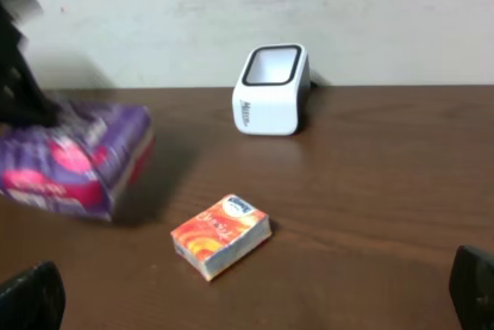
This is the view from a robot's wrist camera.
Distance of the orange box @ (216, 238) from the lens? Around 32.2 centimeters.
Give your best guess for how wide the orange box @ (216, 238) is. It's about 7.3 centimeters across.
